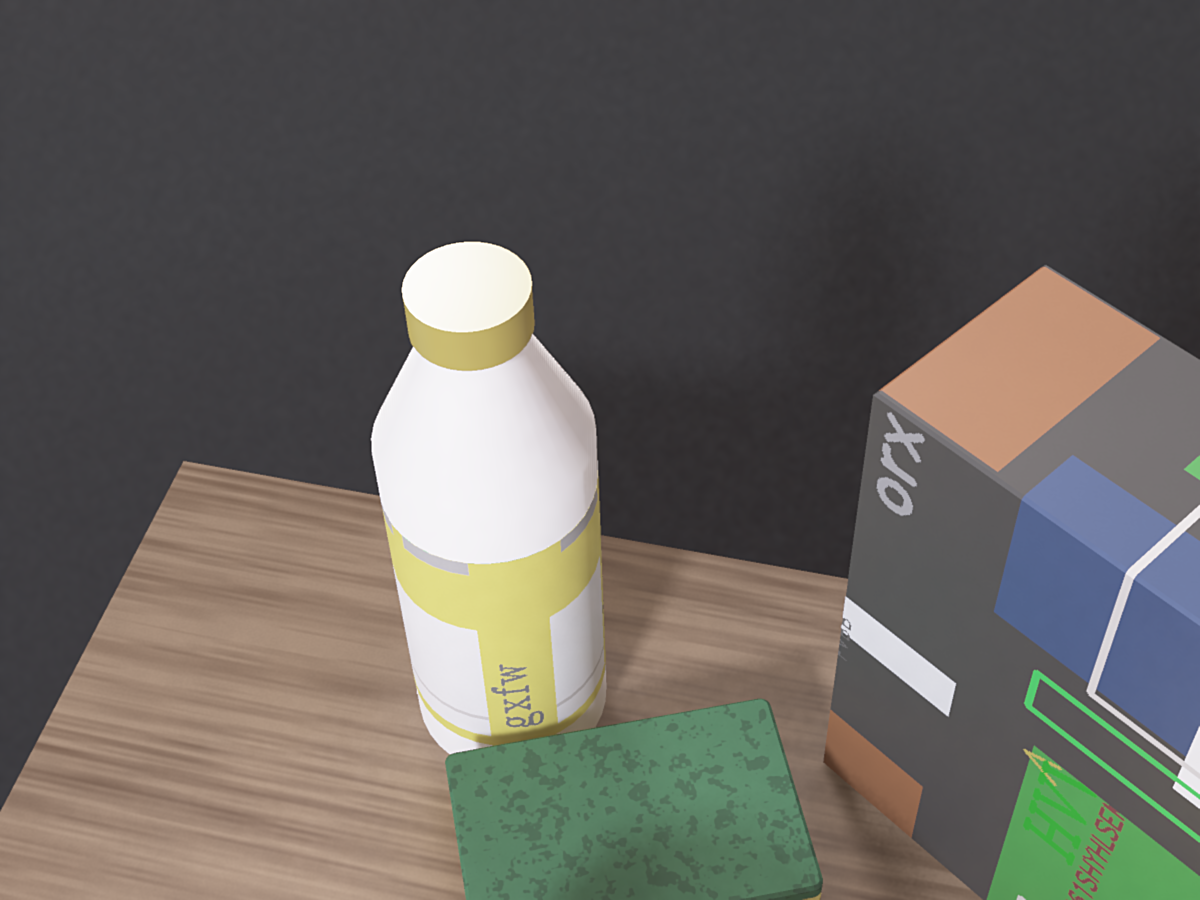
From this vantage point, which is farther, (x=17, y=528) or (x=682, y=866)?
(x=17, y=528)

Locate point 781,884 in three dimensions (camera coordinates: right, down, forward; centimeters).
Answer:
(4.7, 11.4, 45.9)

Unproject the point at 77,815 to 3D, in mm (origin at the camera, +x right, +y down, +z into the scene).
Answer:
(-152, 107, 512)

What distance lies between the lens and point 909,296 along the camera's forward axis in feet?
2.924

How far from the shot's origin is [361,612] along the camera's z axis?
21.93 inches

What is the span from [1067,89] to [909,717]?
0.442m

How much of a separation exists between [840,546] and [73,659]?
17.38 inches

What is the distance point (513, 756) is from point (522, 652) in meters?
0.034

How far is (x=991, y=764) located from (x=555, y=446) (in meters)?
0.137

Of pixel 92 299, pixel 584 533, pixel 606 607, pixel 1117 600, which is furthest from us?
pixel 92 299

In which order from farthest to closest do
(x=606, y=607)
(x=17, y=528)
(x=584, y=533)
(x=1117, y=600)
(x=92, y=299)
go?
(x=17, y=528) > (x=92, y=299) > (x=606, y=607) > (x=584, y=533) > (x=1117, y=600)

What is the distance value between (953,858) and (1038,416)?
6.10 inches

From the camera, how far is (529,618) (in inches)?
18.17

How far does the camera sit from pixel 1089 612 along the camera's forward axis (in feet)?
1.240

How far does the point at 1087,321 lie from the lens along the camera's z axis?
408 mm

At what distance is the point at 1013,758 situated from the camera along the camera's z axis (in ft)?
1.424

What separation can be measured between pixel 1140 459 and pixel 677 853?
166mm

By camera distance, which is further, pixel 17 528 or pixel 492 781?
pixel 17 528

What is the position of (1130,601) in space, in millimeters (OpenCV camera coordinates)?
(110, 32, 365)

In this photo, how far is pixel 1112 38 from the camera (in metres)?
0.794

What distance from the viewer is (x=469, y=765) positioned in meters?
0.485

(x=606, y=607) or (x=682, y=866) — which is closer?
(x=682, y=866)

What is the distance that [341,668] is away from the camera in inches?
21.38
